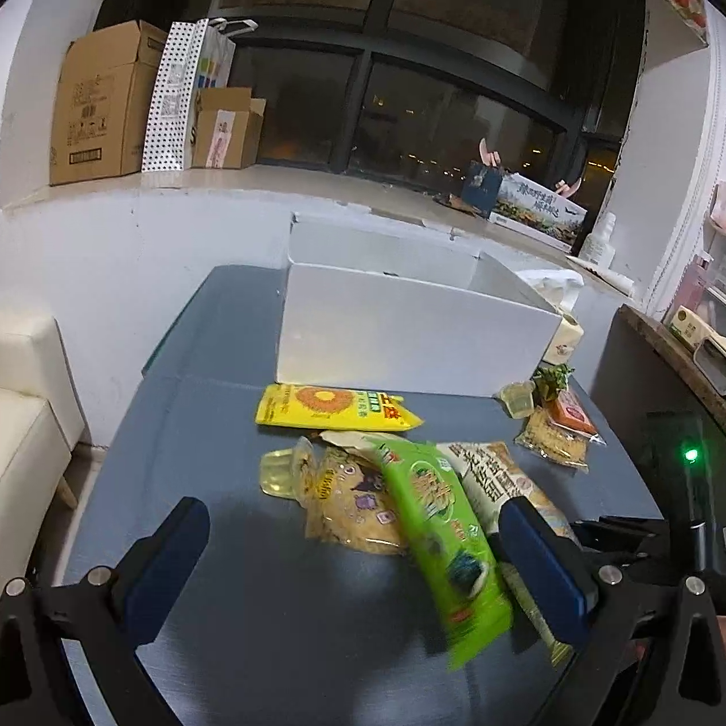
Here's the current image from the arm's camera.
- In terms of actual size, which is smaller: the white box seen at (358, 324) or the yellow snack packet?
- The yellow snack packet
- how far and which way, in camera directions (left/right, up/down, forward/back), is the white box seen at (358, 324) from the yellow snack packet seen at (288, 405)? Give it in millimeters.
- Right: 54 mm; up: 68 mm; forward: 26 mm
